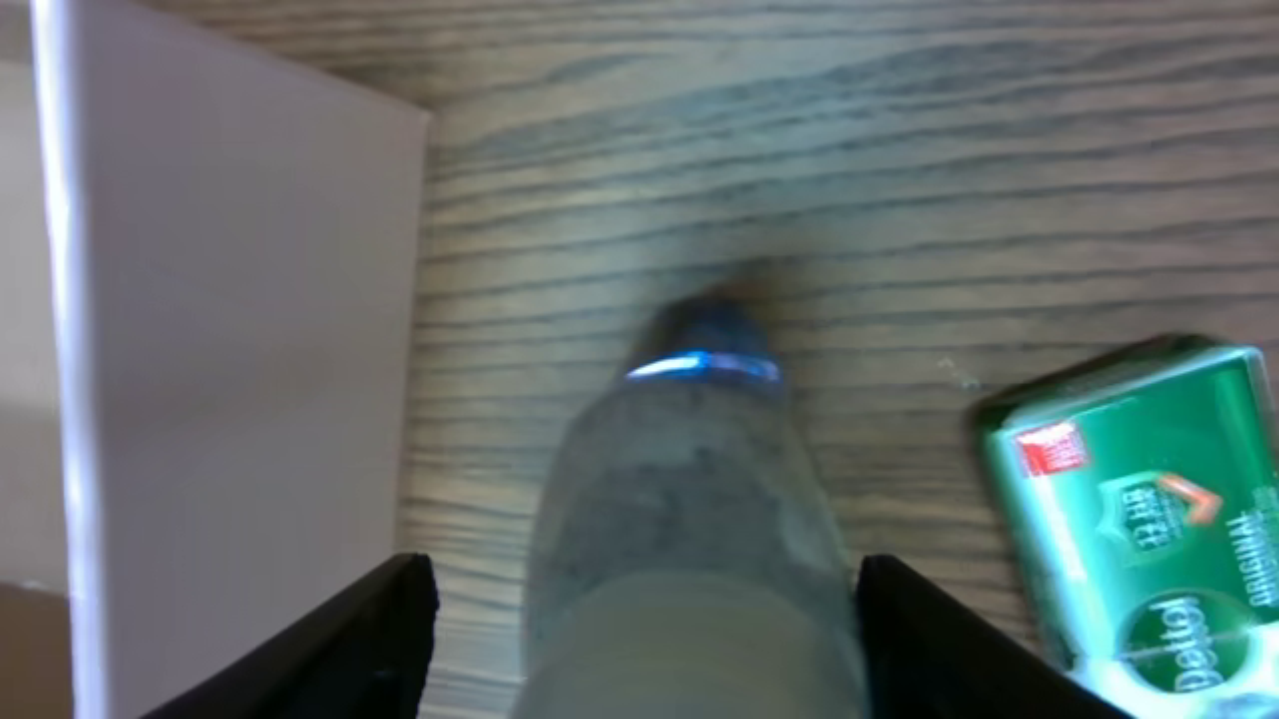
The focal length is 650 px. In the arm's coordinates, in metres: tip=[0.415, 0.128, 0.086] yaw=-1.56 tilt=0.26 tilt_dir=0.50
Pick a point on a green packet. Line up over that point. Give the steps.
Green packet: pixel (1122, 446)
Where the gripper would land: (676, 416)
Offset right in the picture ≈ 0.102 m
Offset up in the picture ≈ 0.005 m (measured in the arm's xy plane; from this camera angle, the point appears below the landing spot)
Picture right, in the arm's axes = (cos(yaw), sin(yaw)) = (cos(-1.56), sin(-1.56)) = (0.011, -1.000)
Picture up, in the arm's axes = (-sin(yaw), cos(yaw)) = (1.000, 0.011)
Move = offset right * picture right + offset up * picture up = 0.102 * (0.011, -1.000) + 0.005 * (1.000, 0.011) = (0.006, -0.102) m
Target = tip + move = (0.415, 0.128) + (0.006, -0.102) = (0.421, 0.026) m
Length of the move = sqrt(0.006^2 + (-0.102)^2) = 0.102 m
Already lined up (within 0.02 m)? 0.102 >= 0.02, so no
